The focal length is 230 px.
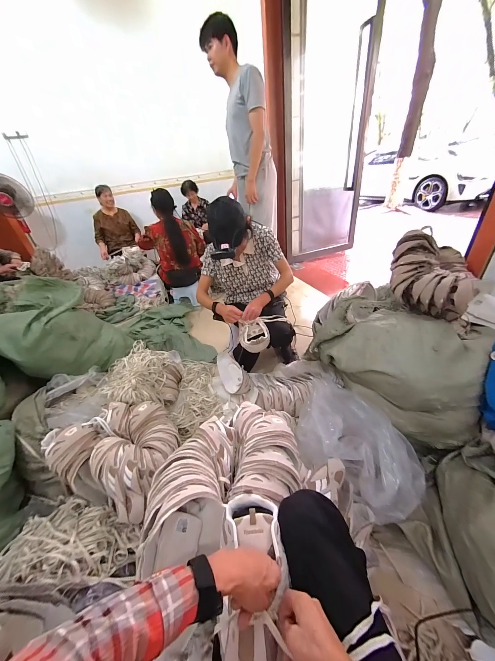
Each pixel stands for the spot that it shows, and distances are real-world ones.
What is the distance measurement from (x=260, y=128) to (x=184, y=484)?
202.4 centimetres

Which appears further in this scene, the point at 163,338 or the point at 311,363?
the point at 163,338

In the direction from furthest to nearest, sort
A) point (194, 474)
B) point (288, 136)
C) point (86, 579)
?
point (288, 136), point (86, 579), point (194, 474)

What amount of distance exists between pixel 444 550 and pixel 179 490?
75.9 centimetres

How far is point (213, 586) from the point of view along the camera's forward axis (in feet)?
0.935

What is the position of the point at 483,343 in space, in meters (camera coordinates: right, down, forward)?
(0.750, 0.041, 0.746)

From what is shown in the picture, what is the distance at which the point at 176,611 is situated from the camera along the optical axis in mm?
254

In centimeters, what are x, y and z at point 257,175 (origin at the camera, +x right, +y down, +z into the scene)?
(7.1, -110.6, 166.9)

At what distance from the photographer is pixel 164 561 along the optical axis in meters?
0.446

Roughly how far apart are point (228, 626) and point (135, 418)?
0.714 m

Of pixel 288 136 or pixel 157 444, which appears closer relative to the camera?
pixel 157 444

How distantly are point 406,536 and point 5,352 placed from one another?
5.627 ft

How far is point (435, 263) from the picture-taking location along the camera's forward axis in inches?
36.37

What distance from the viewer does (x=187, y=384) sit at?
4.306ft

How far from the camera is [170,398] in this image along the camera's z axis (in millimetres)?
1207

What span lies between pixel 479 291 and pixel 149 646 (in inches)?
50.92

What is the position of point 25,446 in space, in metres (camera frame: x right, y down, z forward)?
(-0.853, 0.446, 0.902)

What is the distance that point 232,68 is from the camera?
154.4 cm

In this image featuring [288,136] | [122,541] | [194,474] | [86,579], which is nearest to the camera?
[194,474]

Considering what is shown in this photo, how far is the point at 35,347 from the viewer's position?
108.7 cm

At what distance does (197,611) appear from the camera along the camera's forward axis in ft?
0.879

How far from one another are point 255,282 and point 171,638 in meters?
1.182

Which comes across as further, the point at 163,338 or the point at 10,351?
the point at 163,338
